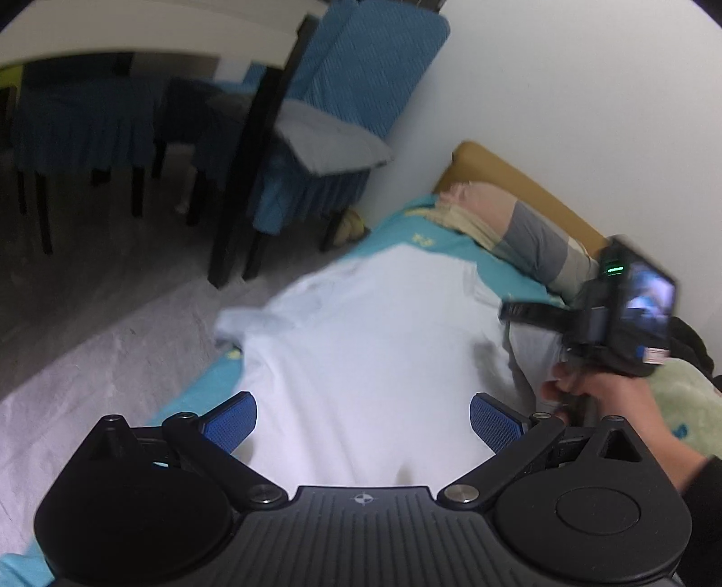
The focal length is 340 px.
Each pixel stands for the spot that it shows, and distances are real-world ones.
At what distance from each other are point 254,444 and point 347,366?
0.361 feet

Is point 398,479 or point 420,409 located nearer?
point 398,479

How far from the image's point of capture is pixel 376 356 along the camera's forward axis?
30.7 cm

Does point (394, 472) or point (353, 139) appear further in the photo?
point (353, 139)

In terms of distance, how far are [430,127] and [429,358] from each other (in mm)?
1044

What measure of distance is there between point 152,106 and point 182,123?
10.98 inches

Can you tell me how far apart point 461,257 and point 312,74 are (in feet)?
3.118

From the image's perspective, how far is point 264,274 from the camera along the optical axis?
987 mm

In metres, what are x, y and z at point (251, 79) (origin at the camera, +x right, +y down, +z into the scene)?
(-0.495, -1.011, 1.150)

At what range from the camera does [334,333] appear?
310 mm

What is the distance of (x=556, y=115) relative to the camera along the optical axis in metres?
0.859

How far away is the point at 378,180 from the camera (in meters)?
1.239

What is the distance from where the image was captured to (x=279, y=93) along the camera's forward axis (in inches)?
22.39

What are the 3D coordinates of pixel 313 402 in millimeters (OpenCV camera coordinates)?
(-39, 68, 245)

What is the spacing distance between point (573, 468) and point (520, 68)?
1.274 m

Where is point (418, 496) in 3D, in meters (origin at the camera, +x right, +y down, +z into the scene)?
(0.010, 0.036, 0.059)

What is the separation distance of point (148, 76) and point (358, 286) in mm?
869

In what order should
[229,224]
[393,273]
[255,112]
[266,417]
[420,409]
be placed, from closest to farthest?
1. [266,417]
2. [420,409]
3. [393,273]
4. [255,112]
5. [229,224]

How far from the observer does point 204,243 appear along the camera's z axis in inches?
37.59

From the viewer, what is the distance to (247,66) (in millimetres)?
1173

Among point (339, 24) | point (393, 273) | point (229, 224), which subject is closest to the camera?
point (393, 273)

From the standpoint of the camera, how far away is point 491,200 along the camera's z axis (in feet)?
2.370

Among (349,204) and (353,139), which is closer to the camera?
(353,139)
